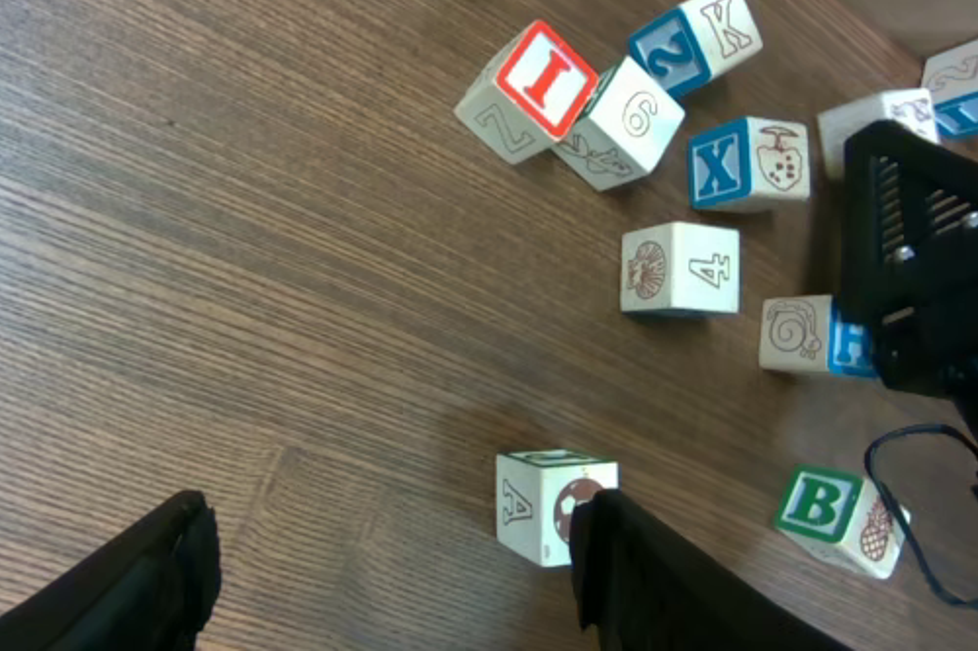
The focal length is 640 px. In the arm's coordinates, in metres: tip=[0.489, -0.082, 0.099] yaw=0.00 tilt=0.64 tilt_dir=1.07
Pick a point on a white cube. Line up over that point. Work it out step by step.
White cube: pixel (679, 257)
Spot straight below the gripper: (280, 440)
Offset right in the image ≈ 0.129 m
Offset up in the image ≈ 0.061 m
Image right, in the arm's axes = (cos(yaw), sin(yaw)) = (cos(0.00), sin(0.00)) = (1.000, 0.000)
Image up, in the arm's axes = (-sin(yaw), cos(yaw)) = (0.000, 1.000)
Move = offset right · image right + offset up · image up = 0.129 · (1.000, 0.000) + 0.061 · (0.000, 1.000) = (0.129, 0.061) m
Target = tip + move = (0.489, -0.082) + (0.129, 0.061) = (0.618, -0.021) m
Distance to move = √(0.129² + 0.061²) = 0.143 m
Lined up before the move (within 0.02 m)? 0.143 ≥ 0.02, so no
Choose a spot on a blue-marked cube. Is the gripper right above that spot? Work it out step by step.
Blue-marked cube: pixel (748, 159)
Spot straight below the gripper: (280, 440)
Offset right in the image ≈ 0.162 m
Offset up in the image ≈ 0.100 m
Image right, in the arm's axes = (cos(yaw), sin(yaw)) = (cos(0.00), sin(0.00)) = (1.000, 0.000)
Image up, in the arm's axes = (-sin(yaw), cos(yaw)) = (0.000, 1.000)
Move = offset right · image right + offset up · image up = 0.162 · (1.000, 0.000) + 0.100 · (0.000, 1.000) = (0.162, 0.100) m
Target = tip + move = (0.489, -0.082) + (0.162, 0.100) = (0.651, 0.018) m
Distance to move = √(0.162² + 0.100²) = 0.190 m
Lined up (within 0.02 m)? 0.190 ≥ 0.02, so no
